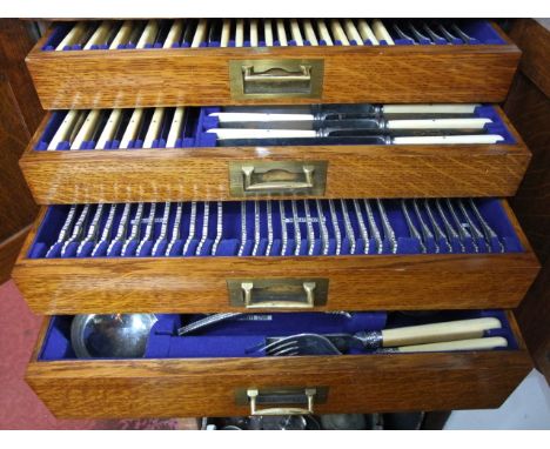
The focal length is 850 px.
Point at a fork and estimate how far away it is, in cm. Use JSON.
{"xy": [389, 337], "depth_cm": 79.0}
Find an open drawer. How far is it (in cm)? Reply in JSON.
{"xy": [274, 255], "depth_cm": 73.8}
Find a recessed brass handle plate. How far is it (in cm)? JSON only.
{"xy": [277, 293], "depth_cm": 75.3}
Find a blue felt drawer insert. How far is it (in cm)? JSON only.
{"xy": [274, 230], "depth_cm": 79.5}
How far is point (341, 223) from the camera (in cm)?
80.1
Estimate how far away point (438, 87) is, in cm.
70.4
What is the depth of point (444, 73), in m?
0.694
